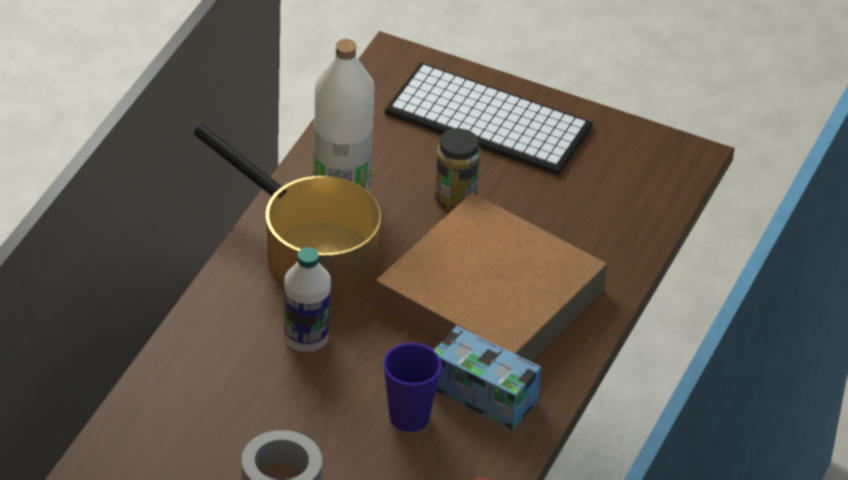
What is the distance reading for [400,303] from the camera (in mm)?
4803

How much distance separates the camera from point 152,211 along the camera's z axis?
5.142 meters

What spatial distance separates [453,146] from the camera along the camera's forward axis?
4.929m

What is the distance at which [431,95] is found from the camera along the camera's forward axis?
5168 mm

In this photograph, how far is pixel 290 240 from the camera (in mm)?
4934

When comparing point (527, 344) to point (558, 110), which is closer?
point (527, 344)

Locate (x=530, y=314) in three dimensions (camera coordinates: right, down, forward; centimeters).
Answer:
(15.5, 10.8, 477.0)

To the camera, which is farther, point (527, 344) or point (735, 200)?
point (735, 200)

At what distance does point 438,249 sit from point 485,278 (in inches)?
3.56

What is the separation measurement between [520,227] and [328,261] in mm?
308

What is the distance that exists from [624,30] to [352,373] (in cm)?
173.4

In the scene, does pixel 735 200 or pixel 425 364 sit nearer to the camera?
pixel 425 364

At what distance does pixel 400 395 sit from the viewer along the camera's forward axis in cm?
460.5

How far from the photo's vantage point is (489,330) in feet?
15.559

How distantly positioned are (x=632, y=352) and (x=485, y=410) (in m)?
1.024

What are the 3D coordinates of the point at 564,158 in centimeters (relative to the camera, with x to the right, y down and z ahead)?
(21.8, -12.6, 507.9)

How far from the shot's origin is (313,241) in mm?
4935
